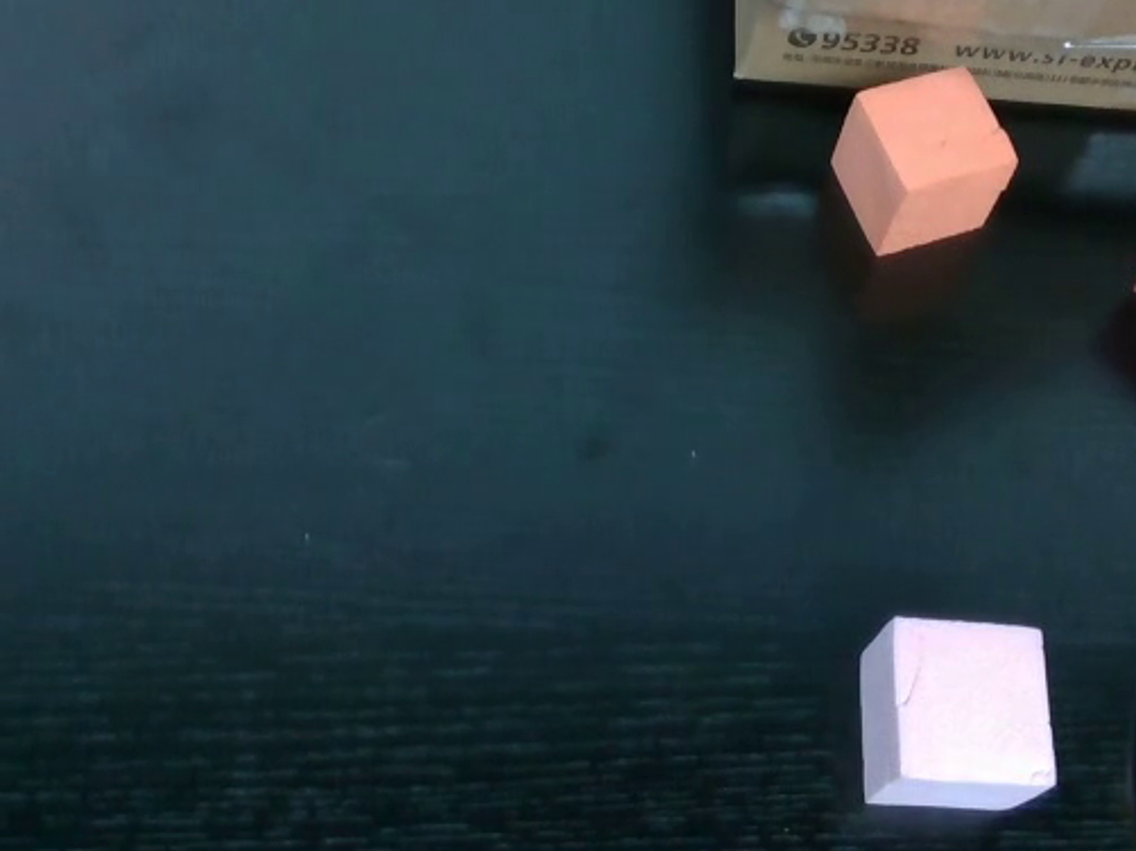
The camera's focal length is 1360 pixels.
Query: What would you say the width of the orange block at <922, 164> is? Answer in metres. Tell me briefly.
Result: From the image, the width of the orange block at <922, 164> is estimated at 0.049 m.
